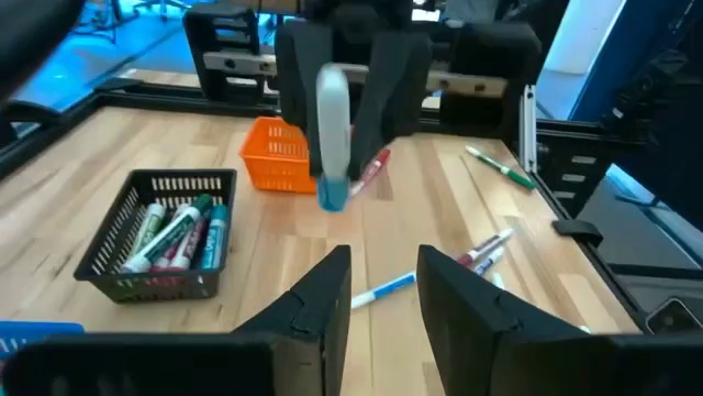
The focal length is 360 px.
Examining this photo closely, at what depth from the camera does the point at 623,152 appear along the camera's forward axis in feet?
2.224

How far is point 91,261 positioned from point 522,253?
1.443ft

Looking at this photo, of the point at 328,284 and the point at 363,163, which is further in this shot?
the point at 363,163

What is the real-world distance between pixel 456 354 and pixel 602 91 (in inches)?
122.29

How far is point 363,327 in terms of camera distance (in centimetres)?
32.4

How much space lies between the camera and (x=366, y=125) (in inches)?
6.00

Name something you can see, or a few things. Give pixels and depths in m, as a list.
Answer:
- blue cap (332, 195): 0.156 m

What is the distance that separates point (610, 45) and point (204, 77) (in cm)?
309.8

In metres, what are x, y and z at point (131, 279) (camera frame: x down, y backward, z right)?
(0.064, -0.290, -0.183)

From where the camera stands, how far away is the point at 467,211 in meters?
0.481

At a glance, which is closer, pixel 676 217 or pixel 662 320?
pixel 662 320

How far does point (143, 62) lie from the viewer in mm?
3284

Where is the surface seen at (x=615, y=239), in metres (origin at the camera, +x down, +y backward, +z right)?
(0.193, -1.817, 1.350)

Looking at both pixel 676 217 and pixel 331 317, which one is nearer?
pixel 331 317

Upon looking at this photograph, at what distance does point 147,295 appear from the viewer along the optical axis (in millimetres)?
311

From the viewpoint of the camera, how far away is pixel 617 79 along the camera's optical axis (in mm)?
2395

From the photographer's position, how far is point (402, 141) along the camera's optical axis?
2.059ft

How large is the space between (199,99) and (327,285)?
2.174 ft
